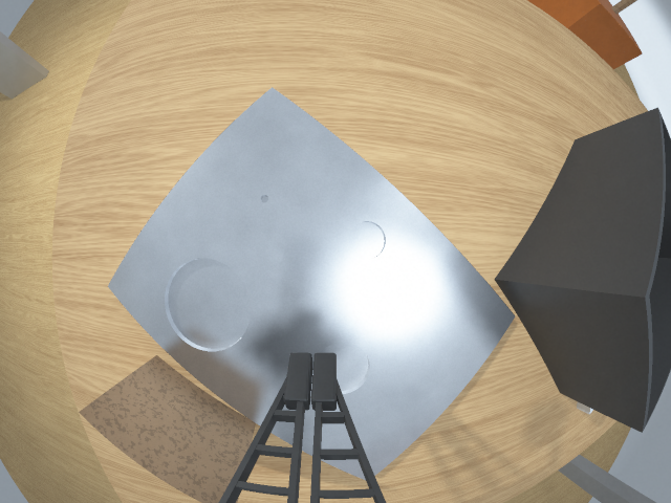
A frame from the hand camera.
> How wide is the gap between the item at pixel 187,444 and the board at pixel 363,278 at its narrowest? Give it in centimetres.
0.6
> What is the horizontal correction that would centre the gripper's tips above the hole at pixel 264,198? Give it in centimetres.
7.1
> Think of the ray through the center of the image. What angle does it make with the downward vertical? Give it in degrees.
7
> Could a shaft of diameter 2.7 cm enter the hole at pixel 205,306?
Yes
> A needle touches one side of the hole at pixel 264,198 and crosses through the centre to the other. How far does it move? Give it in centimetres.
0.4
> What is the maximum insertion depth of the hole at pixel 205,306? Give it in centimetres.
0.4
